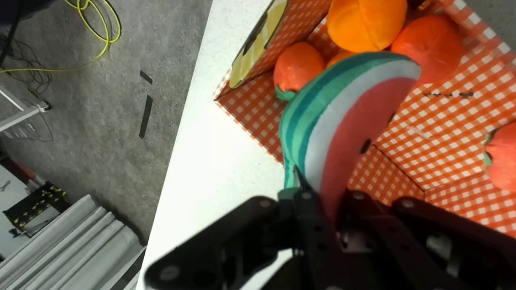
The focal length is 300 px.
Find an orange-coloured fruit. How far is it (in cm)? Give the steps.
Position in the image: (367, 24)
Edge pixels: (327, 26), (402, 26)
Span in pixels = 402 - 327 = 75 px
Physical span ≈ 5.5 cm
Distance = focal length * physical span / span in pixels = 300 * 5.5 / 75 = 22.0 cm
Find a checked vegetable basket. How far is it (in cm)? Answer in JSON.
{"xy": [456, 124], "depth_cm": 27.4}
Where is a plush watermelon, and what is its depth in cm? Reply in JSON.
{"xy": [342, 117], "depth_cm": 11.8}
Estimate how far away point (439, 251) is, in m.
0.106
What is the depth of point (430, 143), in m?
0.297
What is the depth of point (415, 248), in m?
0.088
